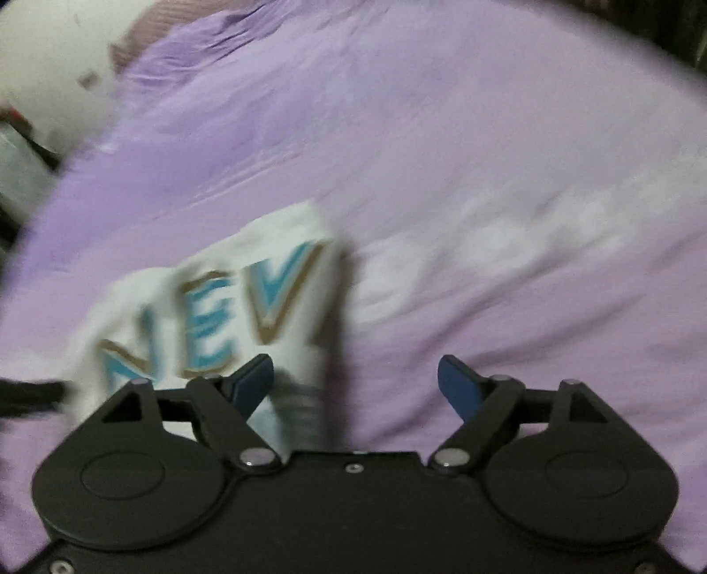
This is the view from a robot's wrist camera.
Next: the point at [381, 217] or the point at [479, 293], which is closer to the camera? the point at [479, 293]
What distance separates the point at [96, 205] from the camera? around 0.477 m
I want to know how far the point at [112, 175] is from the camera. around 0.533 m
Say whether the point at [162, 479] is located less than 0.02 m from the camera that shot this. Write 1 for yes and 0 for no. 0
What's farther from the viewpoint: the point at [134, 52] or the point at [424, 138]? the point at [134, 52]
